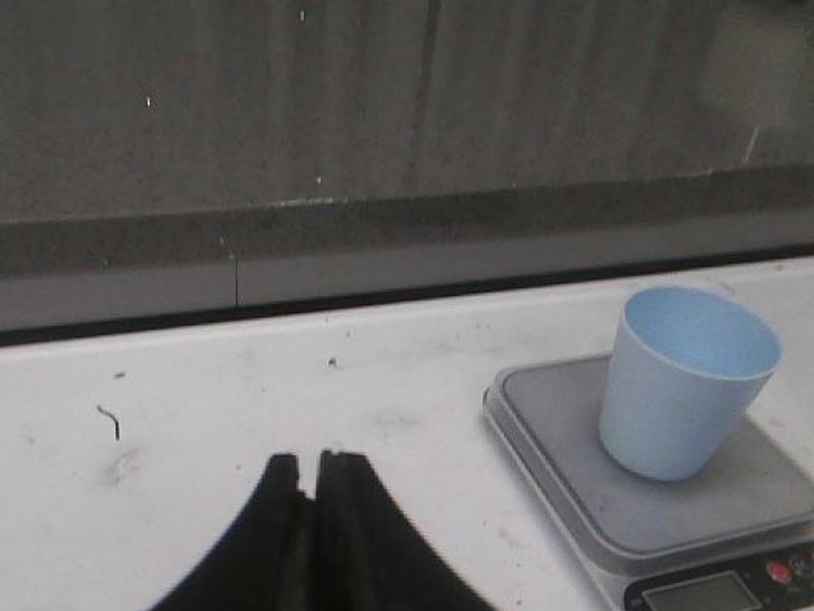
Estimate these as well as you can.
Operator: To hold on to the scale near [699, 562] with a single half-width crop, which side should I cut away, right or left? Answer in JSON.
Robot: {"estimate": "left"}
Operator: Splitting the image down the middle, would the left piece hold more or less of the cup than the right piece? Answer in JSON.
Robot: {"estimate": "less"}
